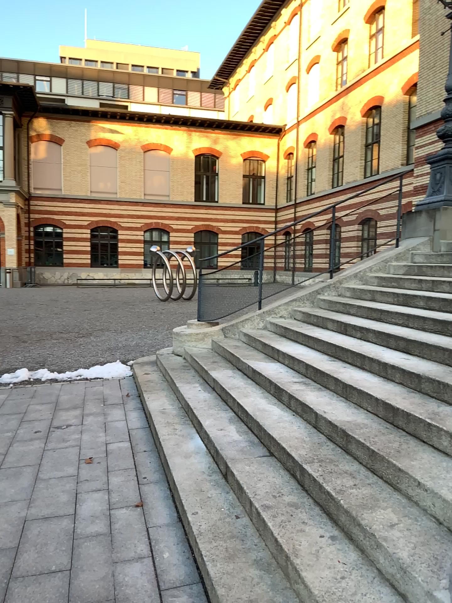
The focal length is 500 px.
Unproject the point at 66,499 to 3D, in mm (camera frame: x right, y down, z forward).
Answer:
(-1075, 1381, 3377)

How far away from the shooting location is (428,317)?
4.38 meters

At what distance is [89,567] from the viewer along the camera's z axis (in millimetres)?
2639

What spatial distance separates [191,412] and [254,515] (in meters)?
1.96

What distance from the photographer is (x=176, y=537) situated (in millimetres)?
2891

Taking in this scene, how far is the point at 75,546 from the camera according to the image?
9.28ft

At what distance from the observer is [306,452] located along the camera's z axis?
119 inches

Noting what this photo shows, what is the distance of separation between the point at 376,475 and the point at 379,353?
146 cm

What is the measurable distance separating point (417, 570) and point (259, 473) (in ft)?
4.19

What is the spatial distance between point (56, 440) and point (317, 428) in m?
2.38

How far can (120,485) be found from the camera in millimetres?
3568

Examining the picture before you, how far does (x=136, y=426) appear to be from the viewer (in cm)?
471

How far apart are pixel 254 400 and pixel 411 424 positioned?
4.87 ft

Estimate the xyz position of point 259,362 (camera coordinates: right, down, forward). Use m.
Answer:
(0.34, 0.67, 4.95)

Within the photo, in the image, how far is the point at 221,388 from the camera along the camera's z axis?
16.1ft

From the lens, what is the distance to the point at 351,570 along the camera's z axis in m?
2.13

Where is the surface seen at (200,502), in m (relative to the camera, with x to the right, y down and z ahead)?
(-0.15, 1.25, 3.03)
